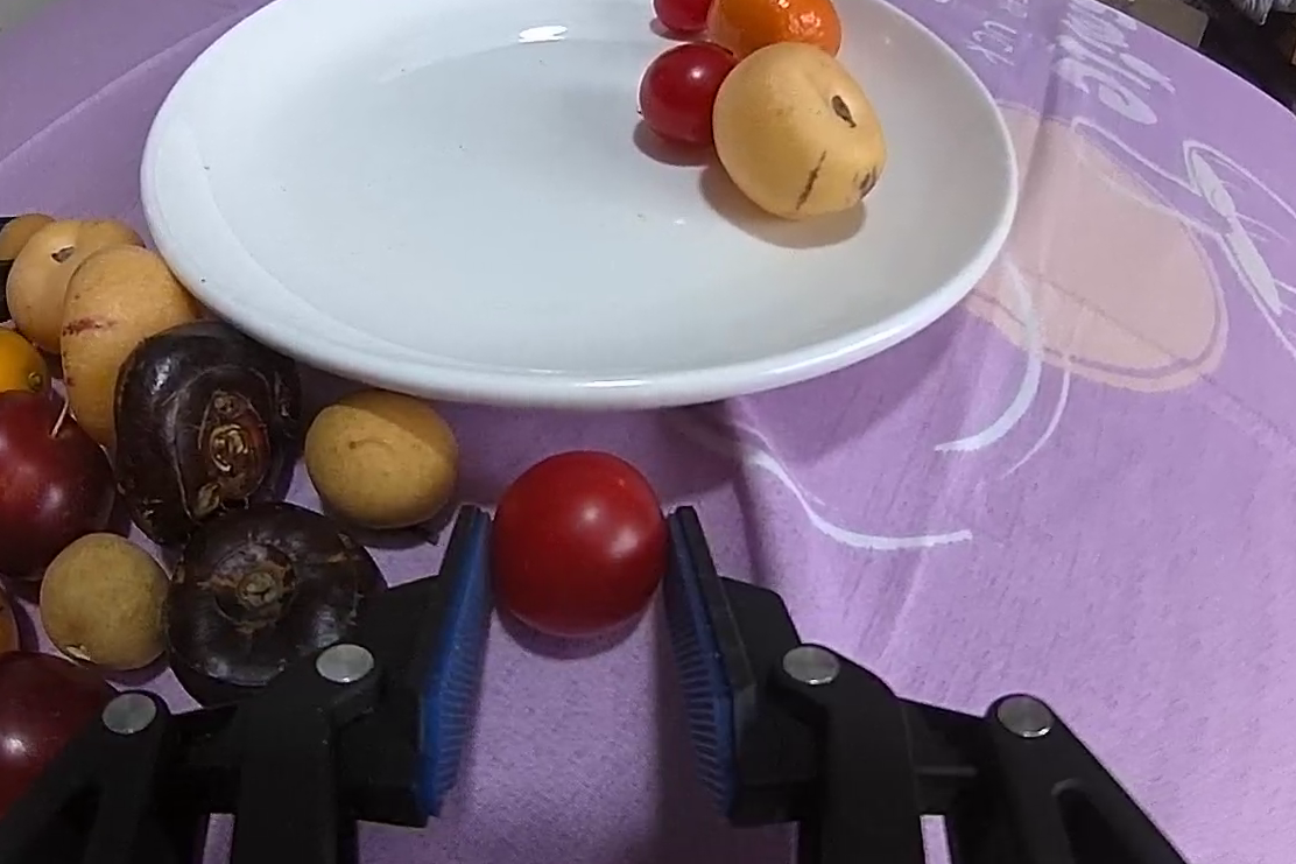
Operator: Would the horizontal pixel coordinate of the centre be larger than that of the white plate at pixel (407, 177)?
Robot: yes
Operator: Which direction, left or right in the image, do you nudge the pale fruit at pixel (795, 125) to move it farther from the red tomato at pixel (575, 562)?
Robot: right
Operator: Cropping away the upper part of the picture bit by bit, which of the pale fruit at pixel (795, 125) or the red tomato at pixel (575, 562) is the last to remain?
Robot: the red tomato
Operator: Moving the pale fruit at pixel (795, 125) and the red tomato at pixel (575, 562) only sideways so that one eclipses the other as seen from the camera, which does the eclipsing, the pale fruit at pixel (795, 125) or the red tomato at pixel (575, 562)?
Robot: the red tomato
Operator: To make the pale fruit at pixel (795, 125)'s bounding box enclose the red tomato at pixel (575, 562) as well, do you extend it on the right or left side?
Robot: left
